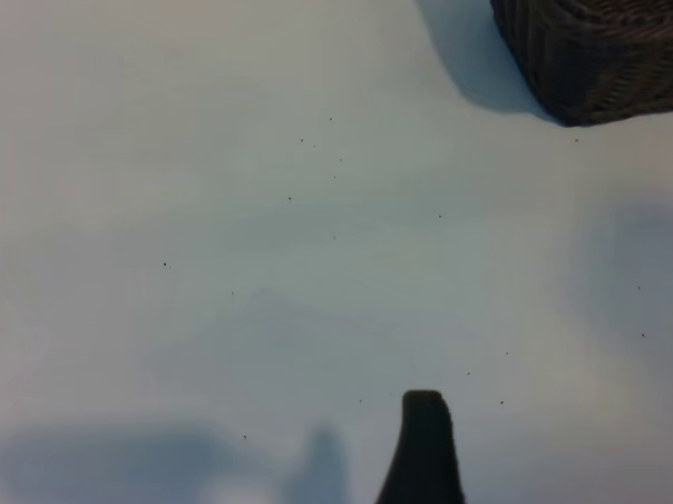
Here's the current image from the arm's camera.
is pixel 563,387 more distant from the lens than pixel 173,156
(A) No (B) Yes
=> (A)
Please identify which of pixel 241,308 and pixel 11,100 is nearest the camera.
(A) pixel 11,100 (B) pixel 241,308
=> (B)
